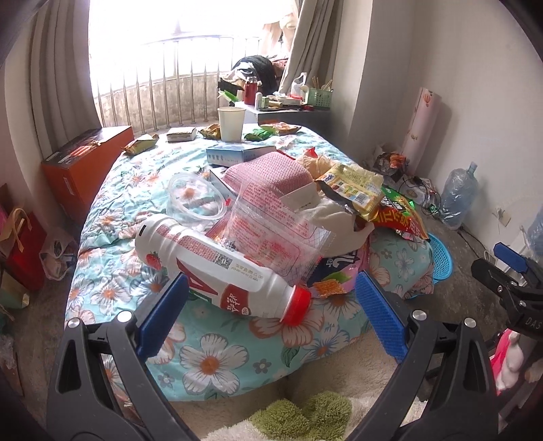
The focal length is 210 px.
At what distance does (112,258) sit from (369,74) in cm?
158.6

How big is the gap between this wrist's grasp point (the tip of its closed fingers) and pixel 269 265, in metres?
0.086

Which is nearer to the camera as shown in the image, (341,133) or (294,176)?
(294,176)

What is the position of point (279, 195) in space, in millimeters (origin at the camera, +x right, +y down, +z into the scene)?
(8, -23, 238)

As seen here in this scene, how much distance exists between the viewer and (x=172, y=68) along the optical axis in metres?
1.578

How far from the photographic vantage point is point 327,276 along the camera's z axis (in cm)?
23.8

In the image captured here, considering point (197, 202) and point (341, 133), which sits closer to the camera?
point (197, 202)

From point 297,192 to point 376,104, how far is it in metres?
1.520

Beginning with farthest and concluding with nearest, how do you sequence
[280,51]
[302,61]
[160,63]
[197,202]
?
1. [280,51]
2. [160,63]
3. [302,61]
4. [197,202]

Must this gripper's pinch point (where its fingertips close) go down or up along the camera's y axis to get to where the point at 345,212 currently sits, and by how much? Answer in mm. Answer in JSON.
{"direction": "up", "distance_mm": 39}

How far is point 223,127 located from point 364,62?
1.182 m

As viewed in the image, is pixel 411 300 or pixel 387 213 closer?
pixel 387 213

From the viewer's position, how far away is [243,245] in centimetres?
23.2

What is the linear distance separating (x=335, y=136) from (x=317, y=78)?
493 mm

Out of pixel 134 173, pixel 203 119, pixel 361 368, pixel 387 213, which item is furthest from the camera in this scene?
pixel 203 119

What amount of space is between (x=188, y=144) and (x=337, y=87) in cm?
131.9

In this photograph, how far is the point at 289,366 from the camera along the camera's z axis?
177mm

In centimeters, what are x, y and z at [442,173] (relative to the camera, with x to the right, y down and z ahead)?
(136.1, -34.0, 123.6)

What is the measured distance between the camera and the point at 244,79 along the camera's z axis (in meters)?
1.361

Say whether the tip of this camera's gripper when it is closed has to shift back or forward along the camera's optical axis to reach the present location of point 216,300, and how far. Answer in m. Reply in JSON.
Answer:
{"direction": "forward", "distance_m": 0.053}

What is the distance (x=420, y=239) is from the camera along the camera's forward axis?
0.302m

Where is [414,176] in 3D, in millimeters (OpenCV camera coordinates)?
(1100, -308, 1330)

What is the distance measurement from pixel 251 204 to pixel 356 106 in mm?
1370

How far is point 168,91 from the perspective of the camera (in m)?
1.740

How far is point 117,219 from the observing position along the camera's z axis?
0.274m

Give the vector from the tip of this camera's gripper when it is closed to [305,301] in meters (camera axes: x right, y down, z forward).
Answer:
(0.031, 0.046, 0.053)

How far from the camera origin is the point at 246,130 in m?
0.568
